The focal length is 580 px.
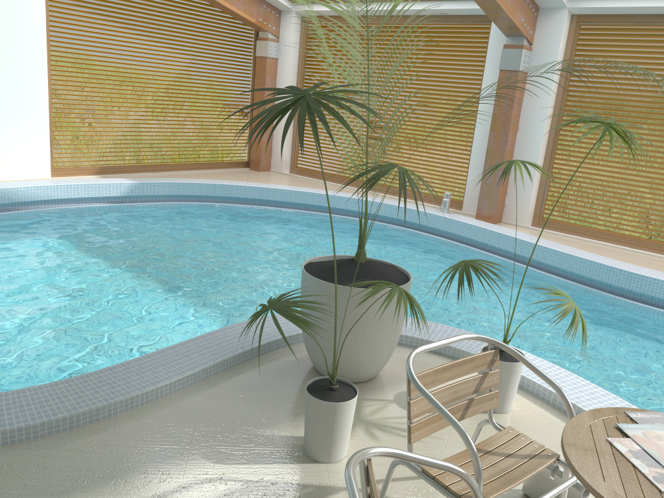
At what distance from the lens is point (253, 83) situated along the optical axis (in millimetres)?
11482

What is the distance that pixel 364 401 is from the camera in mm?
3242

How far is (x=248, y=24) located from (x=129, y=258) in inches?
246

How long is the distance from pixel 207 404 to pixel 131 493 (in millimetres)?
733

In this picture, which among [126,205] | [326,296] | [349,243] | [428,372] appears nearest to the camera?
[428,372]

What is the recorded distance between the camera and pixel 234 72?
11411 mm

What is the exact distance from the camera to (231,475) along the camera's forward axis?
252 cm

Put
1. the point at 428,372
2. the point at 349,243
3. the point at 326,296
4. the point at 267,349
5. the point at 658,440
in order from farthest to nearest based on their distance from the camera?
the point at 349,243 → the point at 267,349 → the point at 326,296 → the point at 428,372 → the point at 658,440

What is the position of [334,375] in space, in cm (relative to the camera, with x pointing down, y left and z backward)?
(58, -1, -265)

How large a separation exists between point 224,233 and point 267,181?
3090 mm

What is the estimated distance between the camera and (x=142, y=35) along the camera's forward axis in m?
9.72

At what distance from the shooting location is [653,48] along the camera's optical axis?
761 centimetres

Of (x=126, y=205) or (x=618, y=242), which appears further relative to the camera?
(x=126, y=205)

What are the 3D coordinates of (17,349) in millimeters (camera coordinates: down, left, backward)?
(696, 2167, -3967)

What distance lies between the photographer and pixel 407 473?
2653 mm

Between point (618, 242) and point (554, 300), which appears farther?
point (618, 242)

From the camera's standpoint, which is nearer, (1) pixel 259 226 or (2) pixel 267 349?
(2) pixel 267 349

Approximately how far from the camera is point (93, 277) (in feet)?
18.0

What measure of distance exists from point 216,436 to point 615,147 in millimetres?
7344

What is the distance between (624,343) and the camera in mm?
5163

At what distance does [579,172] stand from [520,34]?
2.16 m

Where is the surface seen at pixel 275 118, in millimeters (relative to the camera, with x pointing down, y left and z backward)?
(-469, 201, -2065)

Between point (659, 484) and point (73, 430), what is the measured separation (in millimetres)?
2423
